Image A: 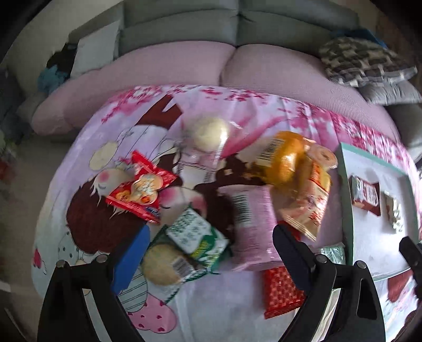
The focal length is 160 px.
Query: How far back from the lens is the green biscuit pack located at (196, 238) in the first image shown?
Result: Estimated at 16.3 cm.
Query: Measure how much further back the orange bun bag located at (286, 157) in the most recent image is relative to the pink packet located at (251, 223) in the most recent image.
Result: Depth difference is 2.4 cm.
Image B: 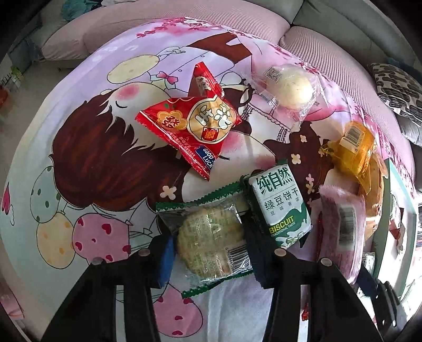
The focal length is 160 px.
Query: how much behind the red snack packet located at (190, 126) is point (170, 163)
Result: About 3.2 cm further away.
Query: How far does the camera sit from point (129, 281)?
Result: Around 5.5 cm.
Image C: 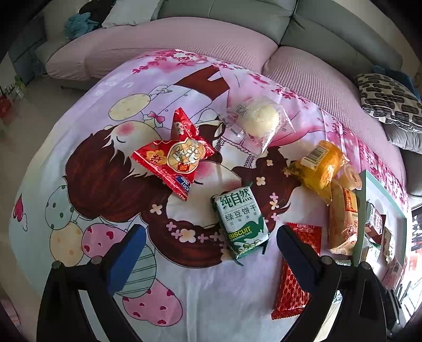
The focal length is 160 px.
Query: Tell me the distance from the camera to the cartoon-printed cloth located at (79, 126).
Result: Somewhere near 18.4 cm.
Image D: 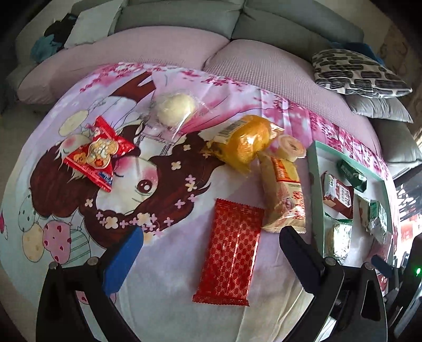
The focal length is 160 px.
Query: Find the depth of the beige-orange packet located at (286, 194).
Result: I'd say 16.1 cm.
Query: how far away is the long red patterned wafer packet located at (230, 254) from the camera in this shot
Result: Maybe 15.9 cm.
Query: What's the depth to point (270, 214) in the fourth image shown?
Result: Somewhere near 16.5 cm.
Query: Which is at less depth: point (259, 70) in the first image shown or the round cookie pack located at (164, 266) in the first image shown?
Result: It's the round cookie pack located at (164, 266) in the first image shown.
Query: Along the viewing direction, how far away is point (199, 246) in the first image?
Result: That's 15.8 cm.
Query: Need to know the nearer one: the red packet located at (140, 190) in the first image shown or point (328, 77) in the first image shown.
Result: That would be the red packet located at (140, 190) in the first image shown.
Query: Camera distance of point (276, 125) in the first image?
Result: It's about 26.5 cm away.
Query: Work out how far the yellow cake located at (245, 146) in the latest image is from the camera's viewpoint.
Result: Roughly 17.9 cm.
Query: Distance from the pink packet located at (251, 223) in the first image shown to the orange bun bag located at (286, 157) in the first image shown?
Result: Looks like 9.0 cm.
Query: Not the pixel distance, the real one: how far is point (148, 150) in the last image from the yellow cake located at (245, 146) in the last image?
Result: My estimate is 12.6 cm.
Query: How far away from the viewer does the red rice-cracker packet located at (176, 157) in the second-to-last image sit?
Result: Maybe 14.8 cm.
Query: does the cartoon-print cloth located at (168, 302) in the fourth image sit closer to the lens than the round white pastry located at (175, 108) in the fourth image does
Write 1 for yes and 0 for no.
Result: 1
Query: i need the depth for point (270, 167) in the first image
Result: Roughly 18.2 cm from the viewpoint.
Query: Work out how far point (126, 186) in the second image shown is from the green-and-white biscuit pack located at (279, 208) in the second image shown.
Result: 12.2 cm or so.
